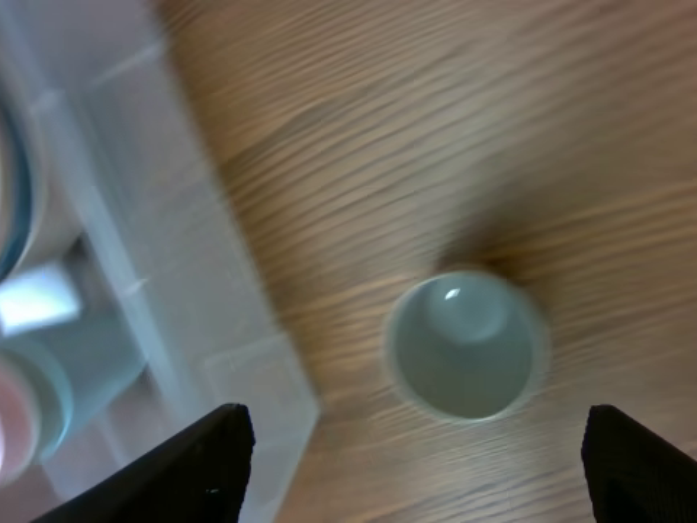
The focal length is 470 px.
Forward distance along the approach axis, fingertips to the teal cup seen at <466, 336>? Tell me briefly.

The teal cup seen at <466, 336>: 18.3cm.

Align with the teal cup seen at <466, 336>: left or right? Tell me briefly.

Right for the teal cup seen at <466, 336>.

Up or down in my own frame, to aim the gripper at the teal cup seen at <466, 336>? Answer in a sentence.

The gripper should go down.

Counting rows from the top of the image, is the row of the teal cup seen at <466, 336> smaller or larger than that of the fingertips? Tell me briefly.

The row number is smaller for the teal cup seen at <466, 336>.

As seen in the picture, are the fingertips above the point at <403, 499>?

Yes.

